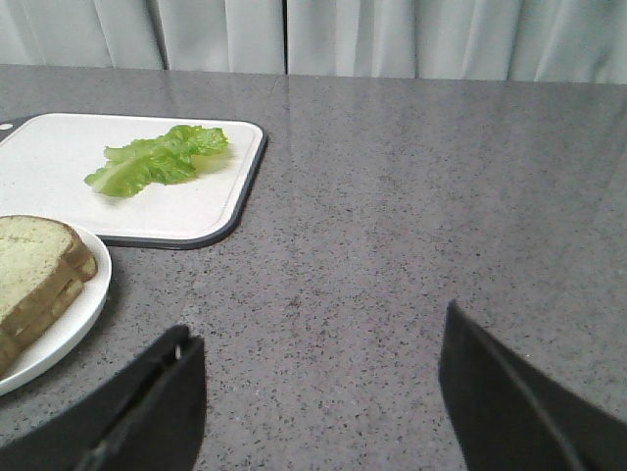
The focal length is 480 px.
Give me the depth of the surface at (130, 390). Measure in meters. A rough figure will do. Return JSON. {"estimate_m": 0.08}
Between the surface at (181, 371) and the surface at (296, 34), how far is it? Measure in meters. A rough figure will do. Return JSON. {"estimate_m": 0.72}
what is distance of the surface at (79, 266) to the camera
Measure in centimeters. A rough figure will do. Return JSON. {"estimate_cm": 38}
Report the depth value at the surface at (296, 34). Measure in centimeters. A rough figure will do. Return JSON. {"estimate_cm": 74}
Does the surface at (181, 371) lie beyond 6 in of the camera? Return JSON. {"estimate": false}
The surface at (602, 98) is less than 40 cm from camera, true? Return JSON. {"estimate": false}
